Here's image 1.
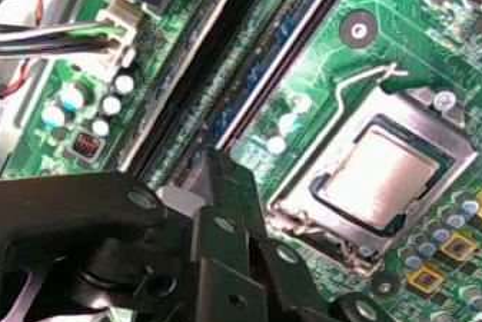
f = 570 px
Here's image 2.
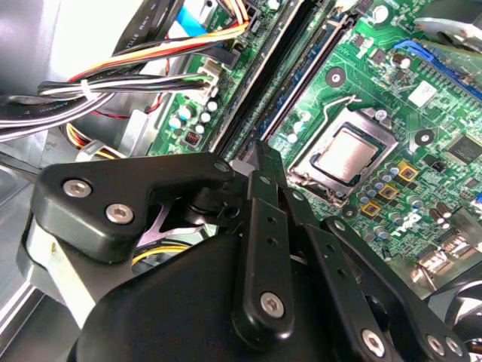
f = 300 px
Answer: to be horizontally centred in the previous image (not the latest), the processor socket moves left.
